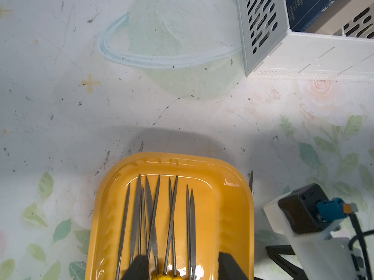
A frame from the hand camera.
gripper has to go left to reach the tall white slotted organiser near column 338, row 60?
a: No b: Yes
a
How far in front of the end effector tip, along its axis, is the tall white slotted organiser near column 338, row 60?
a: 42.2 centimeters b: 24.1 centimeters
b
